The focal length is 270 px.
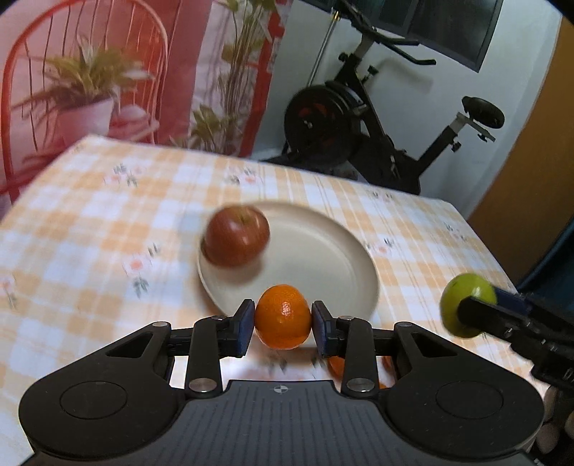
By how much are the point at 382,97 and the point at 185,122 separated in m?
1.138

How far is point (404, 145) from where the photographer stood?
4.317 feet

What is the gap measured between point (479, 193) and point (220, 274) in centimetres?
145.1

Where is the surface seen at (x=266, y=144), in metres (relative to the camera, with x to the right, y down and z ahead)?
(-0.094, -0.609, 1.593)

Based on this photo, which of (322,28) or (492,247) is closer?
(492,247)

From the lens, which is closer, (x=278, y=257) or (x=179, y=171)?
(x=278, y=257)

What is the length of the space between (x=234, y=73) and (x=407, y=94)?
3.238ft

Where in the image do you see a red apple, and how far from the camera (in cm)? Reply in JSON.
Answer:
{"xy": [237, 241], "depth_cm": 24.2}

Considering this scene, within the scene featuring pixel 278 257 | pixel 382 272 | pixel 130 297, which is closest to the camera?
pixel 130 297

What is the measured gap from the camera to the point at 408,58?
1.033m

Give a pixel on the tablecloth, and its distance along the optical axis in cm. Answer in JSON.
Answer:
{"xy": [90, 215], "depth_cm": 27.5}

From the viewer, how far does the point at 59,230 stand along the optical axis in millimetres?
243

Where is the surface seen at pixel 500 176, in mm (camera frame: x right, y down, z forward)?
(708, -215, 628)

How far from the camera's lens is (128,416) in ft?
0.142

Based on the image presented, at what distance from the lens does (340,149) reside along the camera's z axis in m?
1.307

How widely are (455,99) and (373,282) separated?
1.333 m

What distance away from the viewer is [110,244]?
256mm

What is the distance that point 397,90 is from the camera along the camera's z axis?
1210 millimetres

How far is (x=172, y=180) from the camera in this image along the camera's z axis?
1.213 ft
